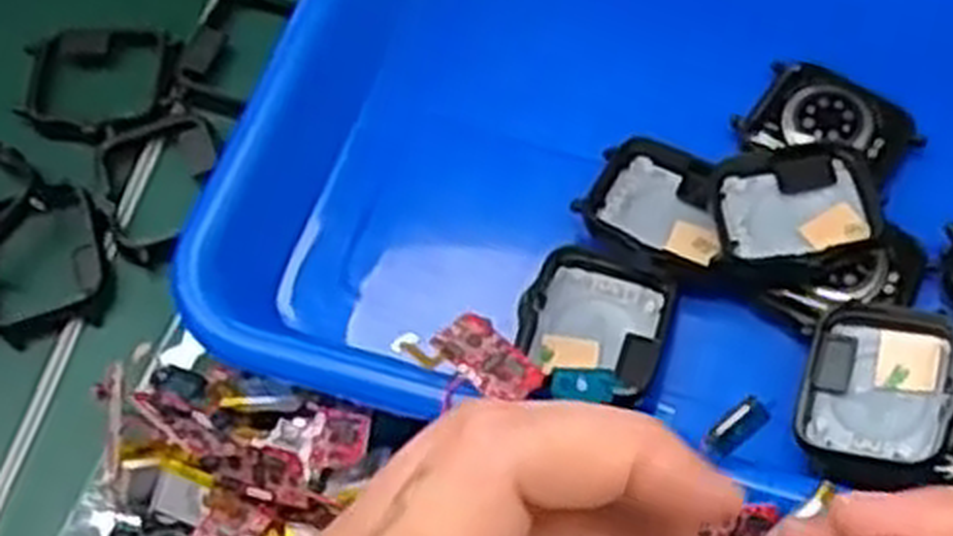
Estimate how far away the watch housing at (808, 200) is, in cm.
33.1
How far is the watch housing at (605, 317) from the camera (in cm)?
32.5
